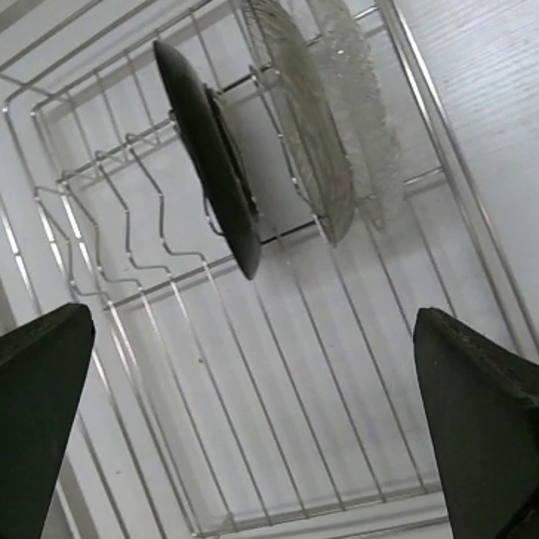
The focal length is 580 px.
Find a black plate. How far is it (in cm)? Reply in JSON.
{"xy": [208, 141], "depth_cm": 28.9}
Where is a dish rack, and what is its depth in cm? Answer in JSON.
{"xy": [262, 407], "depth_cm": 44.1}
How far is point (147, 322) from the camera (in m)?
0.473
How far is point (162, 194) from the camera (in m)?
0.454
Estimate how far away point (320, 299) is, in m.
0.415
